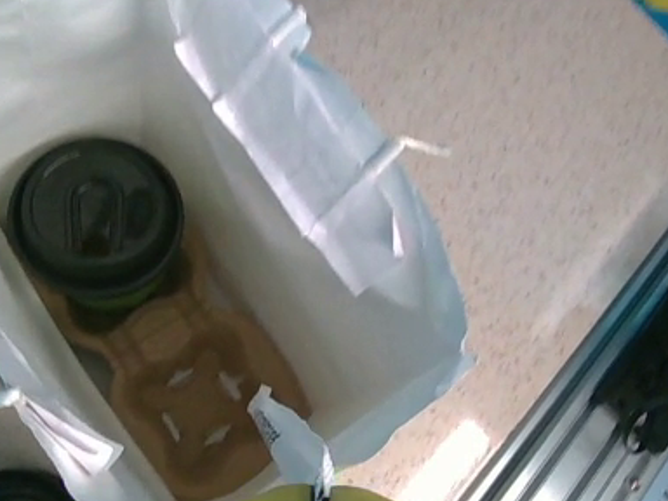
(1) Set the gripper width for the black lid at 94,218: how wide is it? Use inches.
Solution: About 3.6in across.
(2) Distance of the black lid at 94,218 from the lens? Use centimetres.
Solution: About 34.2cm.
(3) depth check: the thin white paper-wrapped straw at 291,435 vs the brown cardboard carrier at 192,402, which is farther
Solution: The brown cardboard carrier is further away.
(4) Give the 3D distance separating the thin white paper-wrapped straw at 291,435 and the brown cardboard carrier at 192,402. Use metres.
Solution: About 0.334m.
